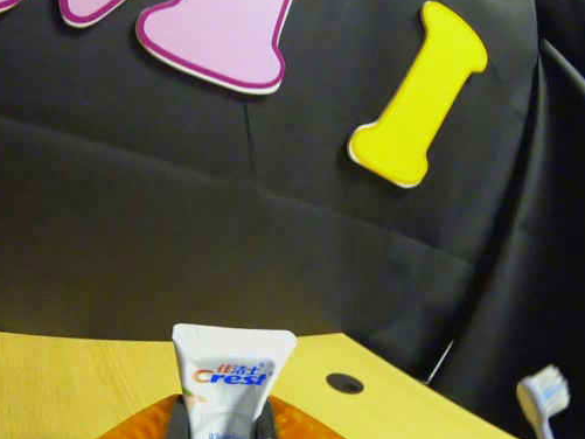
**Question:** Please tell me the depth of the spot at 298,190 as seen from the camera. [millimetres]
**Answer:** approximately 419 millimetres

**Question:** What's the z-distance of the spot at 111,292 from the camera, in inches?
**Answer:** approximately 13.8 inches

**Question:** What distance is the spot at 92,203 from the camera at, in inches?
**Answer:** approximately 11.6 inches

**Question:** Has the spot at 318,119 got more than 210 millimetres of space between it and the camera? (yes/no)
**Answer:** yes

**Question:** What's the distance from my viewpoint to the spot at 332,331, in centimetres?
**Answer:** approximately 58.7 centimetres

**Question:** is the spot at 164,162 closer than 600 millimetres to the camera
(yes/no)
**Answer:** yes

